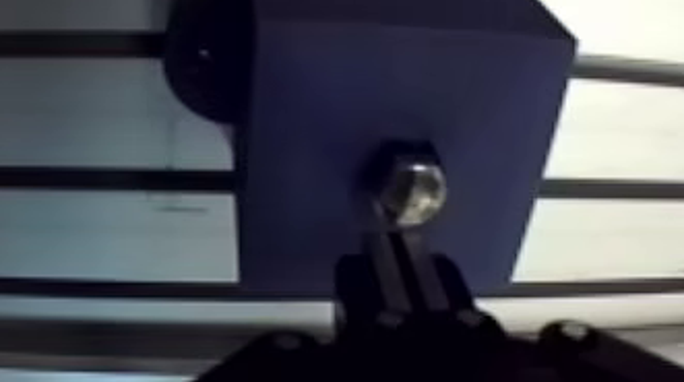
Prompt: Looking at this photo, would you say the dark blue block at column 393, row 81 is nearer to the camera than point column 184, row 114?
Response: Yes

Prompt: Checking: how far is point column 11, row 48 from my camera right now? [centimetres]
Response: 23.5 centimetres

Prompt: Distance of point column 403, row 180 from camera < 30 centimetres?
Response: Yes

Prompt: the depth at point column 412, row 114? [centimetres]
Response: 18.2 centimetres

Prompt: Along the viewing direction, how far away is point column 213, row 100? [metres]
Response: 0.233 metres

